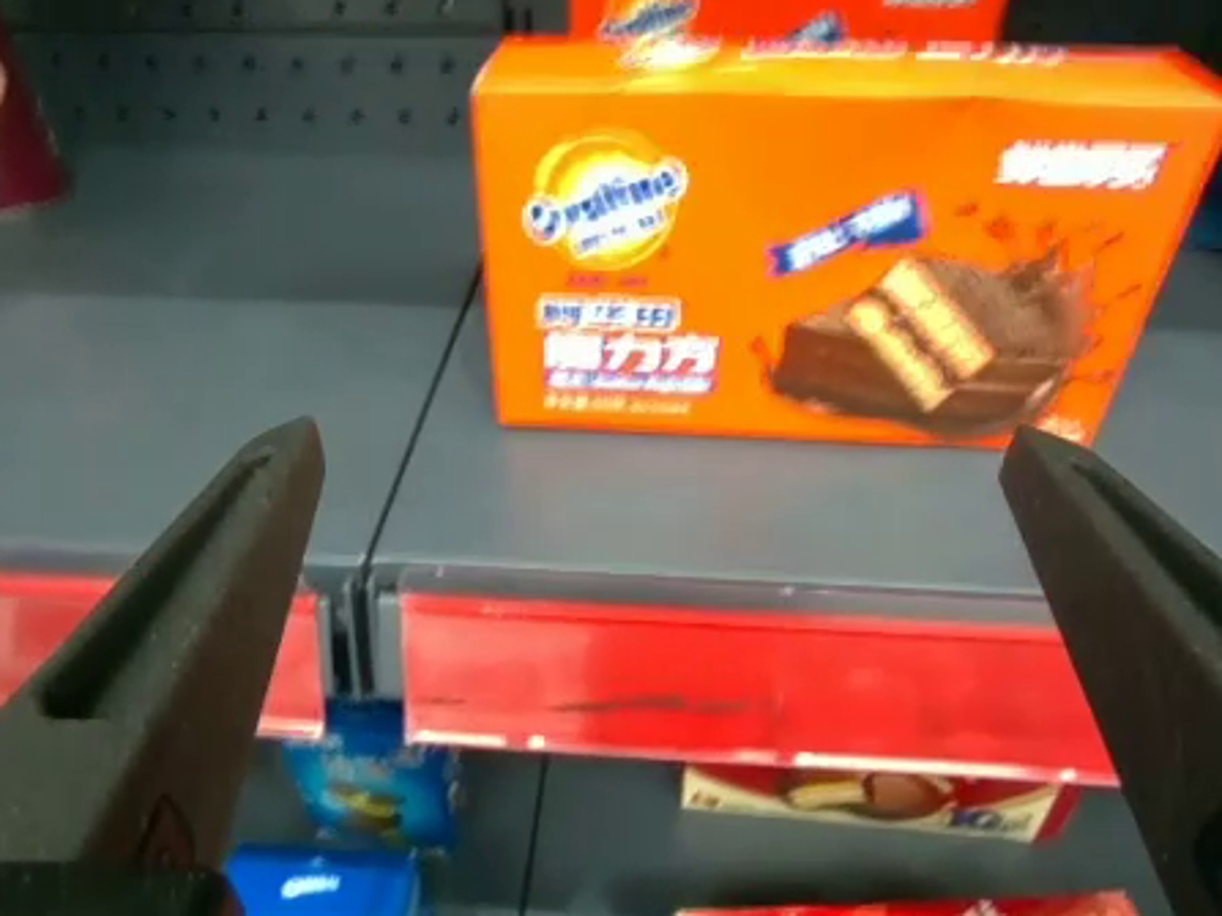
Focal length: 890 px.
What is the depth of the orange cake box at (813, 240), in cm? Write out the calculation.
Real size ≈ 17.6 cm
Edge pixels: (481, 232), (1173, 249)
Size in the image = √((1173 - 481)² + (249 - 232)²) = 692 px
Distance from the camera = focal length · real size / size in the image = 890 · 17.6 / 692 = 22.6 cm
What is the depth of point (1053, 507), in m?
0.109
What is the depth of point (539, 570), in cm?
22.9
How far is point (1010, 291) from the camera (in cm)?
23.3
